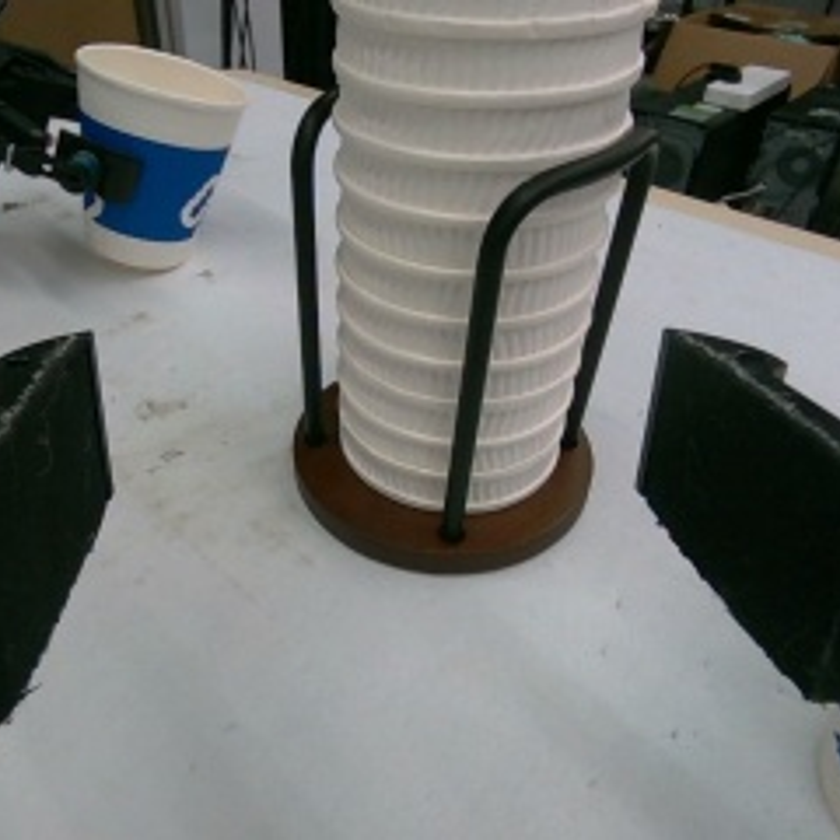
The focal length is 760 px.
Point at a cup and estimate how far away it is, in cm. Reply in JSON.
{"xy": [162, 106], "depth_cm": 34.9}
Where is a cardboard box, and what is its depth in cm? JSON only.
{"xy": [831, 50], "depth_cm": 204.8}
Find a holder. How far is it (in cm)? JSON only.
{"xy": [421, 540], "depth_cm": 24.0}
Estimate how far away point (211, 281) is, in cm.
39.9
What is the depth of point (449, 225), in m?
0.187
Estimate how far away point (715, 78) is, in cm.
154.8
